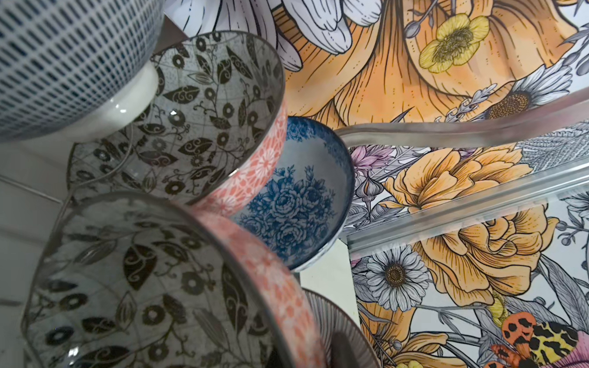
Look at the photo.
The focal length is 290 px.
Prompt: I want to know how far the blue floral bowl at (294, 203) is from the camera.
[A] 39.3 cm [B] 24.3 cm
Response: B

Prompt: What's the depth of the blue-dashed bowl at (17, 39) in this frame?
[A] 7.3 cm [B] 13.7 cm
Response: A

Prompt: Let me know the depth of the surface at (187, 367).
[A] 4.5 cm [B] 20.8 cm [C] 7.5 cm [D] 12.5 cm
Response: D

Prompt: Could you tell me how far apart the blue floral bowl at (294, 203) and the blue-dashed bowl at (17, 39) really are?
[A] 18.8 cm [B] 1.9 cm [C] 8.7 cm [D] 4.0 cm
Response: A

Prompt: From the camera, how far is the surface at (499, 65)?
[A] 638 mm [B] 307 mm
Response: B

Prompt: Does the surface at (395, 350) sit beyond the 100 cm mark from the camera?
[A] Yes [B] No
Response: B

